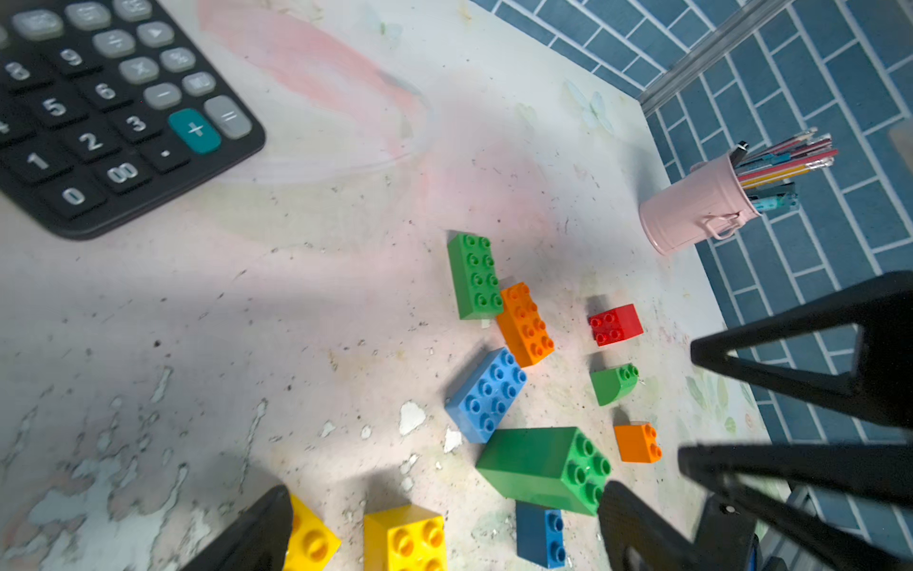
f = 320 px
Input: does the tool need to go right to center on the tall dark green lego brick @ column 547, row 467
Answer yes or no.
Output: Yes.
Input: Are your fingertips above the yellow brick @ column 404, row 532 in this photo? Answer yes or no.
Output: Yes.
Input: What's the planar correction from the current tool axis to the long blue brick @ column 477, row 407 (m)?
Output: 0.021 right / 0.068 down
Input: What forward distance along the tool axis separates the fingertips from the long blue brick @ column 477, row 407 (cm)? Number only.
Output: 10.3
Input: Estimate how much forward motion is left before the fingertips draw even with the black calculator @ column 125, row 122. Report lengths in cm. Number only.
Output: 12.2
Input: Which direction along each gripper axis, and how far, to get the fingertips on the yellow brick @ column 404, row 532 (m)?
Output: 0.020 left / 0.075 down / 0.031 forward
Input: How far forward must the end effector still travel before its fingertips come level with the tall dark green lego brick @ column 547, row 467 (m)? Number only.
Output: 0.060
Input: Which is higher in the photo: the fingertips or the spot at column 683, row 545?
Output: The fingertips.
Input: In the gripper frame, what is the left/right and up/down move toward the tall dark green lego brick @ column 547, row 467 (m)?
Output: 0.057 right / 0.068 down
